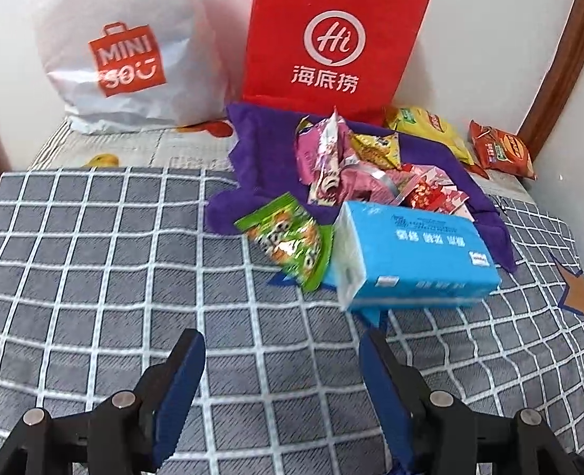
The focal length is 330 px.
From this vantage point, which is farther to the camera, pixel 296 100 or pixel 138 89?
pixel 296 100

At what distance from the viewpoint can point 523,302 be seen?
1.072 ft

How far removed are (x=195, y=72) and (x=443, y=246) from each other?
0.35 m

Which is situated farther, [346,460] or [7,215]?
[7,215]

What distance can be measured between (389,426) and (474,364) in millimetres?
244

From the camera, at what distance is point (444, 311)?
11.58 inches

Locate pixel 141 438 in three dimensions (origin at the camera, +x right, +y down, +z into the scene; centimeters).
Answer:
(-3.5, 4.7, 6.0)

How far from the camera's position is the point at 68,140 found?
0.37 meters

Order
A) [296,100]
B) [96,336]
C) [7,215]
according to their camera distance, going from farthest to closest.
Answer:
1. [296,100]
2. [7,215]
3. [96,336]

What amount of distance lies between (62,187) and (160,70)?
182 millimetres

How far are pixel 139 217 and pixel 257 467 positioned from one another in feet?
0.81

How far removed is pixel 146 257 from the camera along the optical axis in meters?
0.26

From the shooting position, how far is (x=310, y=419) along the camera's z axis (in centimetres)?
20.0

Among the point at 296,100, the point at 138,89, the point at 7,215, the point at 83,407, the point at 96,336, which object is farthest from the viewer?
the point at 296,100

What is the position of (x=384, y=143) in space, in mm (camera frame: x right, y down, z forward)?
(105, -108, 348)

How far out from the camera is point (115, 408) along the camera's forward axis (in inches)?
2.53

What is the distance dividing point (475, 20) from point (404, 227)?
52.8cm

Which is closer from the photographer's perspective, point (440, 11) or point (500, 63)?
point (440, 11)

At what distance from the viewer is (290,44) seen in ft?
1.26

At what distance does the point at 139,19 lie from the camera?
27.8 cm

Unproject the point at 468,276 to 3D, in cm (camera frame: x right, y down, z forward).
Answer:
(15.8, 3.3, 25.9)

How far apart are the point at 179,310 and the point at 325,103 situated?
1.184 feet

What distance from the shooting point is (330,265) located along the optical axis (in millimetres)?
303
